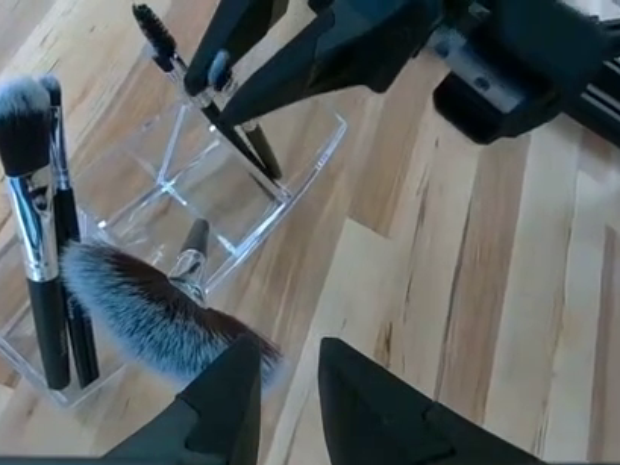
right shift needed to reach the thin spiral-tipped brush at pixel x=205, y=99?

no

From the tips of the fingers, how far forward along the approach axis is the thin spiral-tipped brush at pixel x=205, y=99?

roughly 0.103 m

